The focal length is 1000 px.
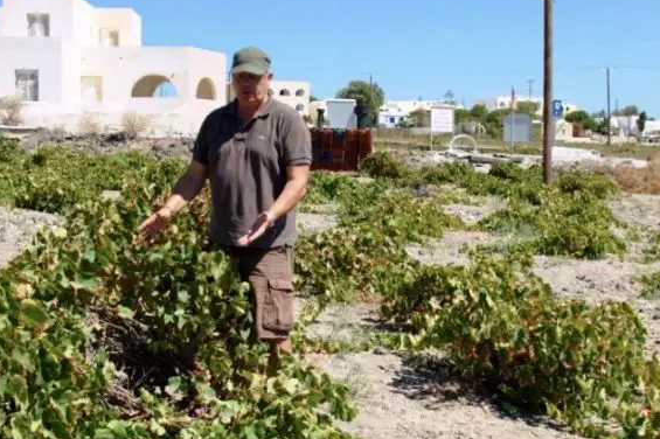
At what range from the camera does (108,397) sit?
418cm

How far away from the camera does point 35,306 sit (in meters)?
3.37

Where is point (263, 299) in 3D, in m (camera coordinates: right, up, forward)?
(-0.29, -0.35, 4.41)

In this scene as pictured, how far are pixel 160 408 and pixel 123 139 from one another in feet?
91.2

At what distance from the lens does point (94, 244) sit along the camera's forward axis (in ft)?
13.6

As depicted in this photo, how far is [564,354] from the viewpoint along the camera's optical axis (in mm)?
5138

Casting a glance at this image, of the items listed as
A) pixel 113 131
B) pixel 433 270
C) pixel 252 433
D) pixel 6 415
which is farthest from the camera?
pixel 113 131

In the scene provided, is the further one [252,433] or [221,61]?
[221,61]

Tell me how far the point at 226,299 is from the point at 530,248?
7420 millimetres

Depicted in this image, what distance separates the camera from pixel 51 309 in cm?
378

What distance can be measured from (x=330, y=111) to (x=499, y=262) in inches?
1002

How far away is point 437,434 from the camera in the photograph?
486 centimetres

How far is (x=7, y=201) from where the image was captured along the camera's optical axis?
13.1 m

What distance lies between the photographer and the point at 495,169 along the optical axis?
23394 mm

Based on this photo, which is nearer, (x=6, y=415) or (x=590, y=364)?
(x=6, y=415)

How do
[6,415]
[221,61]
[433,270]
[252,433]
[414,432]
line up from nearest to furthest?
[6,415] < [252,433] < [414,432] < [433,270] < [221,61]

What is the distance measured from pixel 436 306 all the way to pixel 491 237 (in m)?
6.90

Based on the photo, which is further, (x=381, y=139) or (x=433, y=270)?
(x=381, y=139)

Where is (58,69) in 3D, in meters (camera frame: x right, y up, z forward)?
(-10.66, 5.91, 39.49)

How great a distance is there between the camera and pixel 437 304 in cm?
638

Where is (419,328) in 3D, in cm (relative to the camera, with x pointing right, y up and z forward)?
(59, -71, 656)

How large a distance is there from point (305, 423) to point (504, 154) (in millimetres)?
30354

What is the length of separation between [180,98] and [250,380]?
121 ft
